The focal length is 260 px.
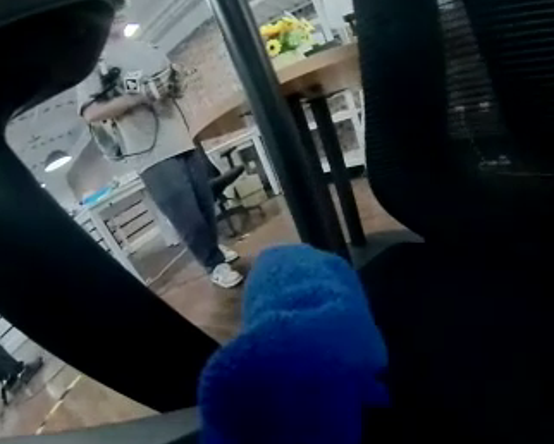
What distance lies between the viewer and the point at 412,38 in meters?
0.112

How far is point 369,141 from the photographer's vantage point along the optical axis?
171mm

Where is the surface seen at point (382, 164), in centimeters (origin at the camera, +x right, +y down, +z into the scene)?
(7.2, -4.1, 17.2)

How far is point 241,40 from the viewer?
0.298 m

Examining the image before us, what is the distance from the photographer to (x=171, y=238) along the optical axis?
2.683 m

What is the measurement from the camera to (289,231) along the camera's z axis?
5.965ft

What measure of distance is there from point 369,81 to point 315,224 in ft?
0.845

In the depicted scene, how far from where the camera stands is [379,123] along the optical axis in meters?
0.155

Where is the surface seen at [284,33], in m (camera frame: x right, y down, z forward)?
(0.012, -0.425, 0.534)

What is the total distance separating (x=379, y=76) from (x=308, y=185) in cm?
23.2

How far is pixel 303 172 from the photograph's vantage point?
36.0 cm

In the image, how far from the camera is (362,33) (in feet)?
0.421

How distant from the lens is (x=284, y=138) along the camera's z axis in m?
0.343

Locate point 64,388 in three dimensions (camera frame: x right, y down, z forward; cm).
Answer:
(-121.5, 86.7, 104.5)
